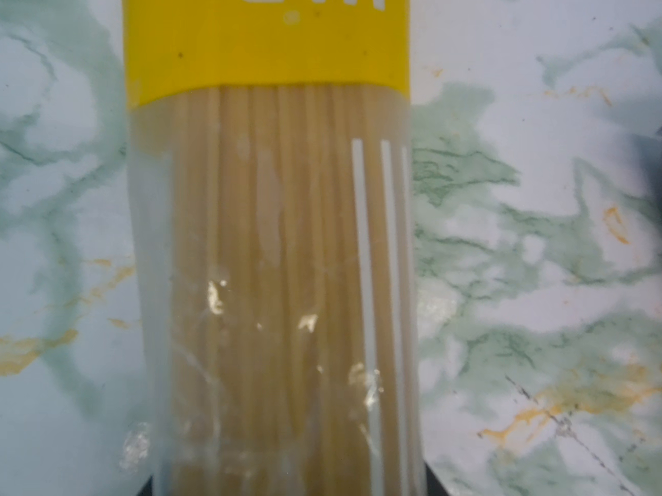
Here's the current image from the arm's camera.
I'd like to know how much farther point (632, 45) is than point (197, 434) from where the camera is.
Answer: Something like 0.057 m.
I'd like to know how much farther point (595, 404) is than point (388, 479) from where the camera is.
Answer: Something like 0.047 m.
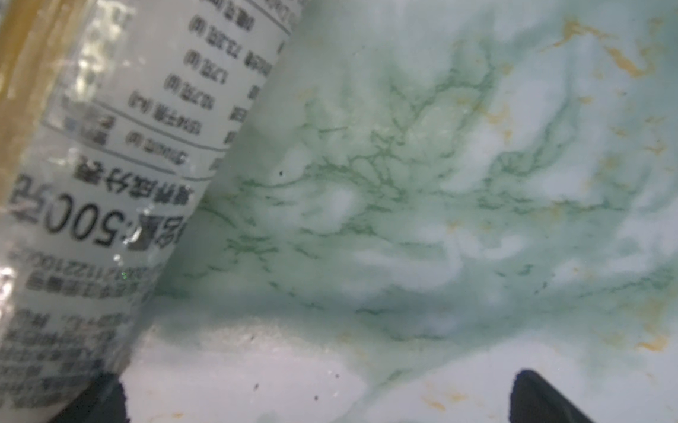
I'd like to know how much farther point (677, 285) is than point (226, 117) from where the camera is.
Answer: Something like 0.053 m.
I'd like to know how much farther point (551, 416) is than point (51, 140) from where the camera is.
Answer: Something like 0.021 m.
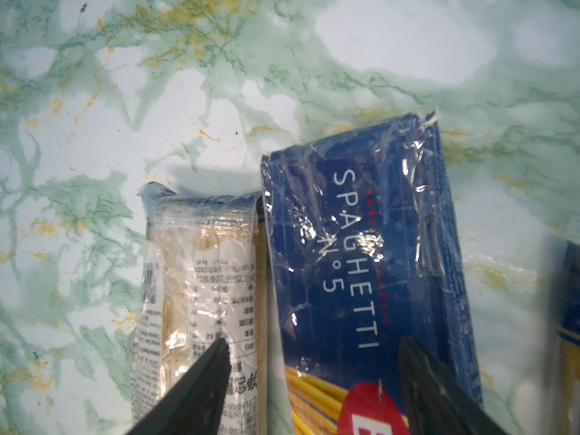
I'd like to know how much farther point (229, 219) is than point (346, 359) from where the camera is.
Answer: Something like 0.025 m.
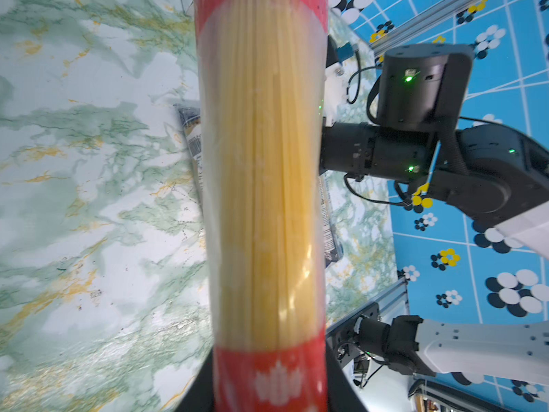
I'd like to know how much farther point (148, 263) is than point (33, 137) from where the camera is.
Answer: Something like 0.062 m.
